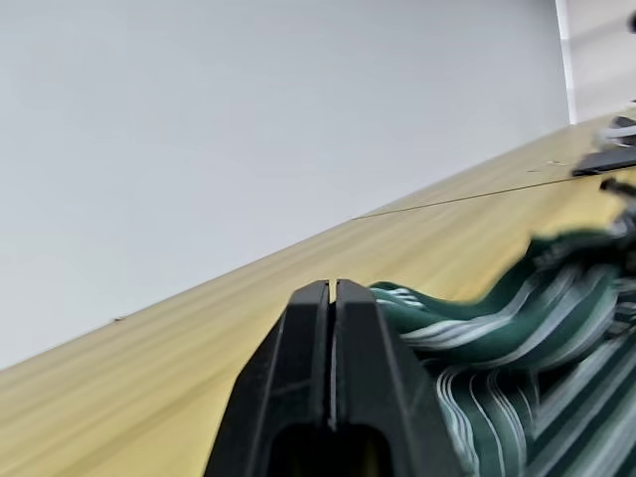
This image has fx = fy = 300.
[INFO] point-to-point distance the spot at pixel (95, 256)–the spot at pixel (40, 449) (centimetres): 43
[INFO] the spot at pixel (100, 375) → the spot at pixel (565, 352) length (centimetres): 57
[INFO] the spot at pixel (511, 238) or the spot at pixel (565, 352) in front: spot at pixel (565, 352)
[INFO] the spot at pixel (95, 256) depth from viewpoint (centimetres): 65
[INFO] the spot at pixel (100, 375) distance to camera (centimetres): 45
[INFO] Euclidean distance the spot at pixel (147, 370) to the spot at pixel (7, 256) (centimetres): 40
